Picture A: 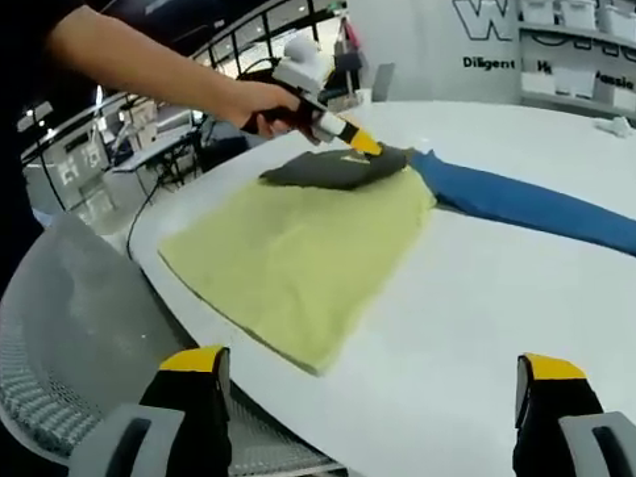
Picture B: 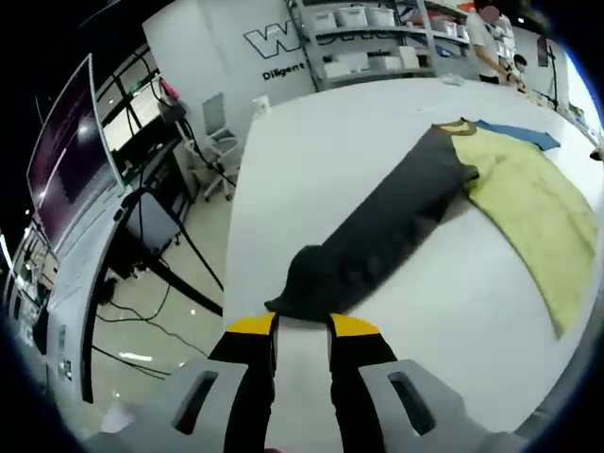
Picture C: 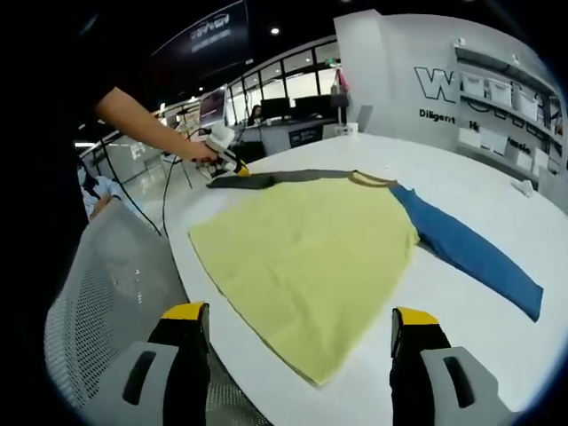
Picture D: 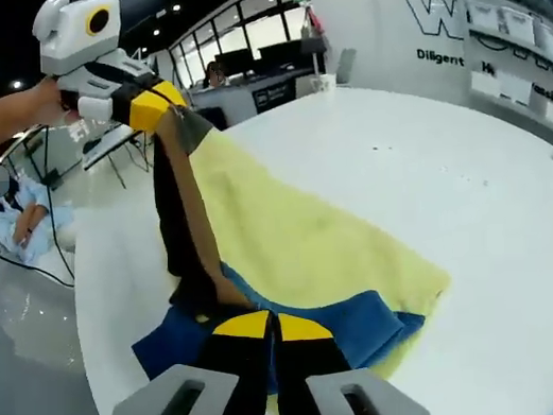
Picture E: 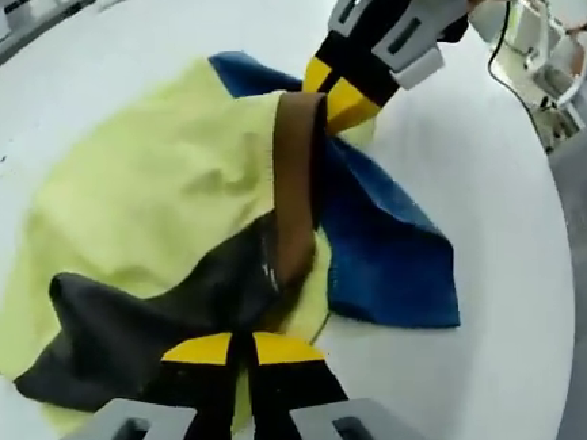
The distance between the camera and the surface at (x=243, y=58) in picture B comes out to 66.1 in.
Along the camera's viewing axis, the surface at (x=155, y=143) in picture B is 71.7 in out.
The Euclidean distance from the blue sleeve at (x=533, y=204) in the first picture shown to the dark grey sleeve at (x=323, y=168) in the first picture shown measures 14.3 in.
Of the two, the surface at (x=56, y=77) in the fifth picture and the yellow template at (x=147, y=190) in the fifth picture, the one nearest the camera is the yellow template at (x=147, y=190) in the fifth picture.
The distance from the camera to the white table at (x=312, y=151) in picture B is 14.6 in.
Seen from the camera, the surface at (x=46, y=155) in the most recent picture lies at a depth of 7.9 in.
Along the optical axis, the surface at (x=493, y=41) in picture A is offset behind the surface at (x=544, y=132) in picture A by 46.8 in.
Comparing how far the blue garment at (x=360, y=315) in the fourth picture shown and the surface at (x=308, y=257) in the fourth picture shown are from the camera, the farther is the surface at (x=308, y=257) in the fourth picture shown.
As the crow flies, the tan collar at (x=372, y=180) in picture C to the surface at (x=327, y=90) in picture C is 146.2 in.
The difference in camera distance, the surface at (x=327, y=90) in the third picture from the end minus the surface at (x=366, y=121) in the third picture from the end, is 48.9 in.
